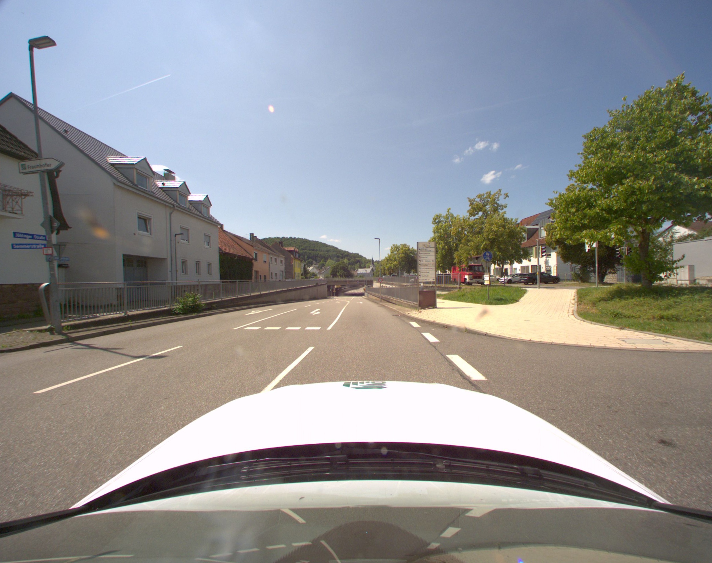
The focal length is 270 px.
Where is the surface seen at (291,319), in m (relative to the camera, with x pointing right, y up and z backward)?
(-3.30, -1.86, -12.70)

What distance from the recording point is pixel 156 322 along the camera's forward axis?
1063 cm

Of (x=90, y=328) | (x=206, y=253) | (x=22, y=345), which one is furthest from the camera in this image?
(x=206, y=253)

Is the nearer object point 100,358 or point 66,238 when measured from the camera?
point 100,358

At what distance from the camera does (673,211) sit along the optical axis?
894 cm

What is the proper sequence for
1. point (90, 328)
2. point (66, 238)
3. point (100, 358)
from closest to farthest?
point (100, 358)
point (90, 328)
point (66, 238)

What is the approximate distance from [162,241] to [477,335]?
23.5m

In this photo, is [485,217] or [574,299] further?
[485,217]

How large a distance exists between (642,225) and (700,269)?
18254 mm

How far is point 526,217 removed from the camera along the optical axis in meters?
51.9

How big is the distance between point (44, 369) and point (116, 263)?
1515cm

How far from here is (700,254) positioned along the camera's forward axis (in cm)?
2055

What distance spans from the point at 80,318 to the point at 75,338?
5.75ft

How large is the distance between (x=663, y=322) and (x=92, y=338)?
52.8ft

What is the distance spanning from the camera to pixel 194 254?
25227mm

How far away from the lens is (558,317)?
949cm

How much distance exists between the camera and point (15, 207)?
1137cm

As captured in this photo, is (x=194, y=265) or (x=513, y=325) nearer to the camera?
(x=513, y=325)

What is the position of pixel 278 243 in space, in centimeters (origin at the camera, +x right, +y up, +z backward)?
(-2267, 974, -7340)

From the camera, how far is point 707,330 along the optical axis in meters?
6.05

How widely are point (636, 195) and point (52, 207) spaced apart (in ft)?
81.9

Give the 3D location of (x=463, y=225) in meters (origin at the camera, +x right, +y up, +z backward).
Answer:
(9.74, 5.08, -25.31)

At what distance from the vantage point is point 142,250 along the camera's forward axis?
18.8m
